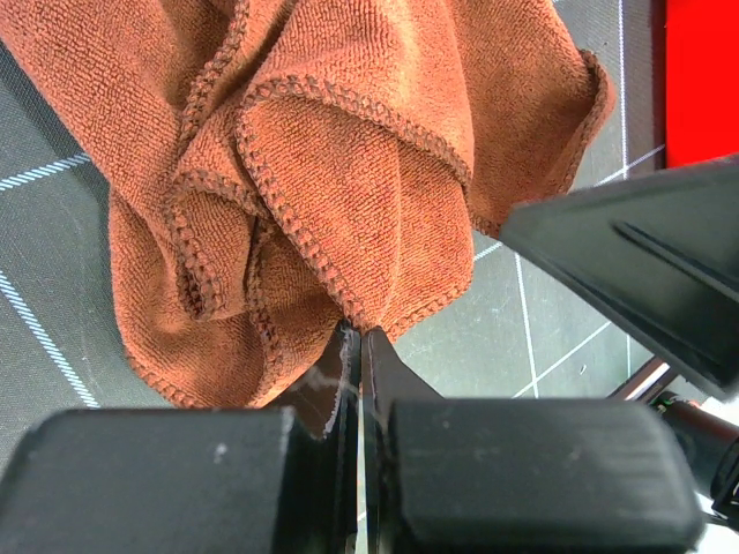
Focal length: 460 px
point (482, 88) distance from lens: 163 millimetres
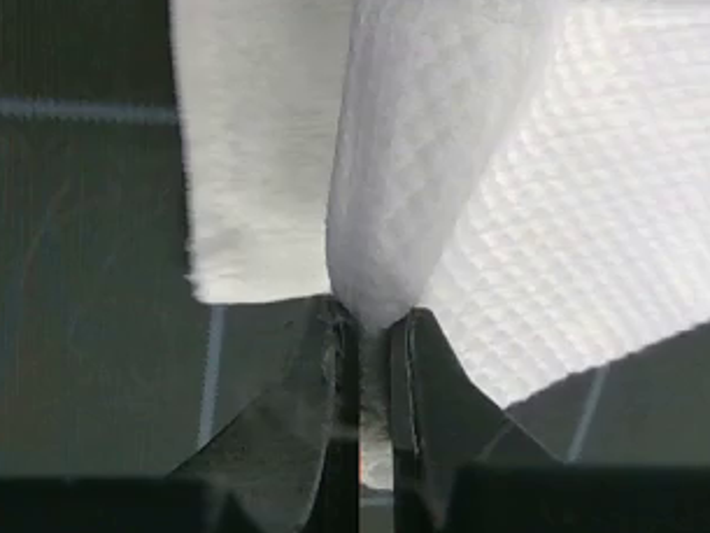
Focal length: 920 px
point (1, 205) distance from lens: 182 millimetres
